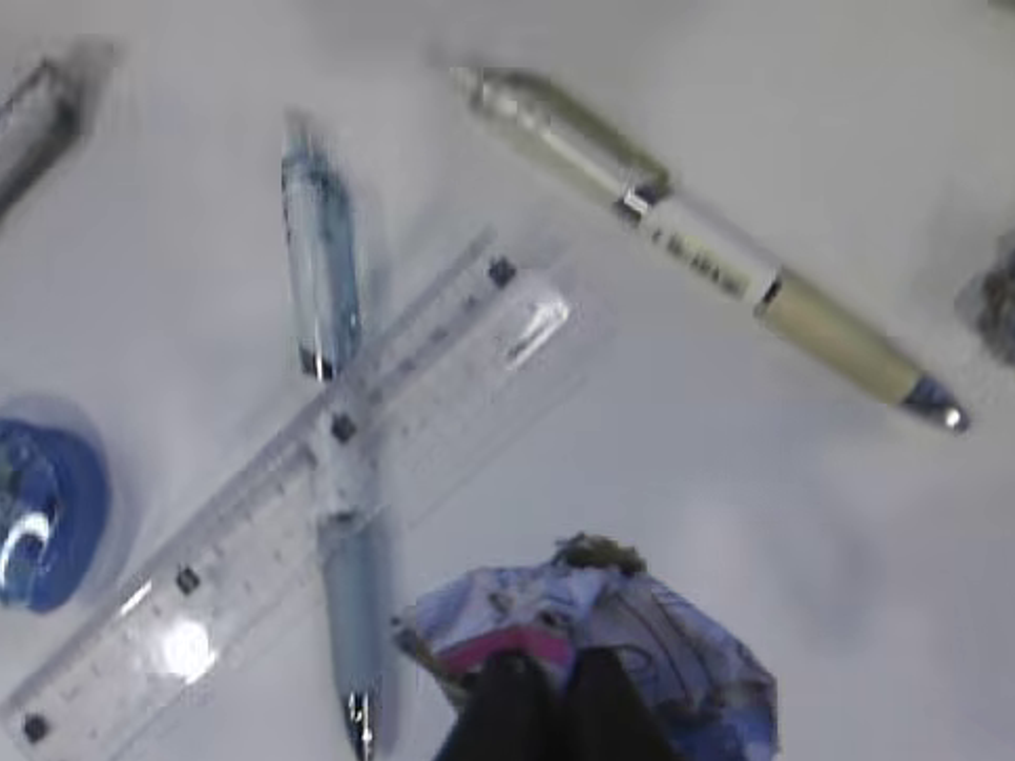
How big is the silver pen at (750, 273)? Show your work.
Actual size ≈ 14.5 cm
Endpoints: (468, 65), (961, 430)
Size in pixels = √((961 - 468)² + (430 - 65)²) = 613 px
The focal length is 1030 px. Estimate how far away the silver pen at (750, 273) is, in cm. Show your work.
Depth = focal length × actual size / size in pixels = 1030 × 14.5 / 613 = 24.4 cm
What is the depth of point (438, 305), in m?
0.247
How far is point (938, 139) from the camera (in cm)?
24.6
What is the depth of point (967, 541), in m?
0.239
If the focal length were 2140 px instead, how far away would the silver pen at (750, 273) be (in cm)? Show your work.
Depth = focal length × actual size / size in pixels = 2140 × 14.5 / 613 = 50.6 cm
